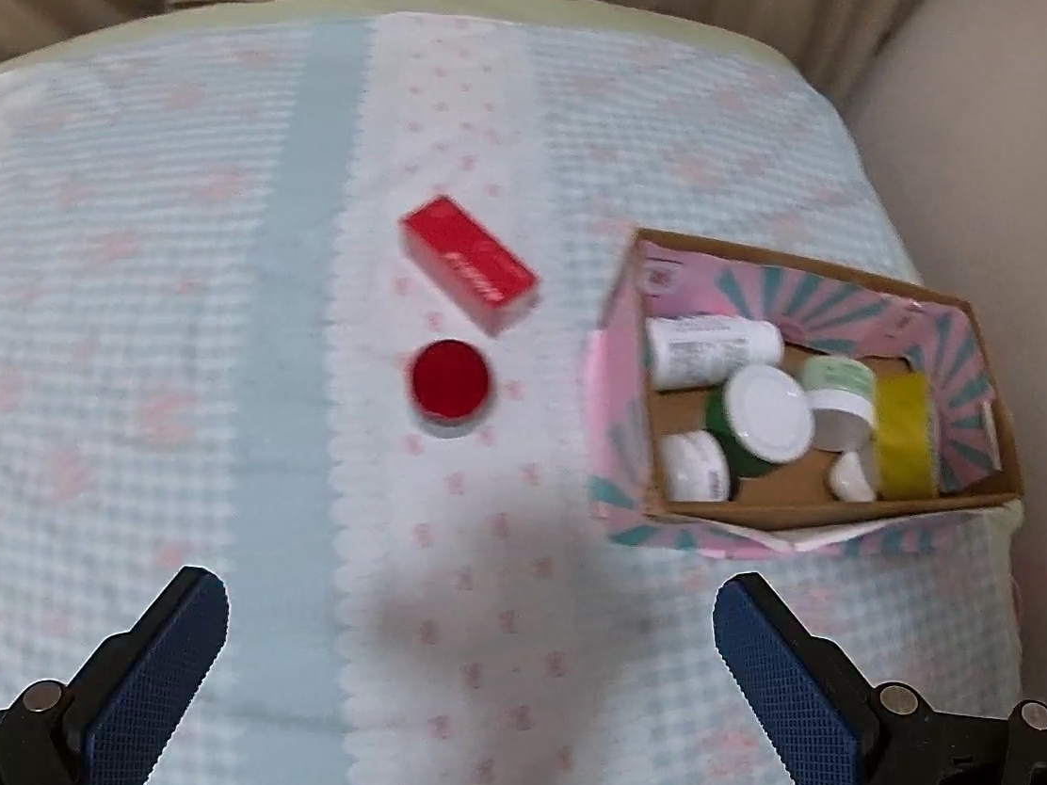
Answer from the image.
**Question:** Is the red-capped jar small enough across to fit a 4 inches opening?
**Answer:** yes

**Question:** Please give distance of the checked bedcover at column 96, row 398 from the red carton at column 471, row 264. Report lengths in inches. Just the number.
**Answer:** 11.3

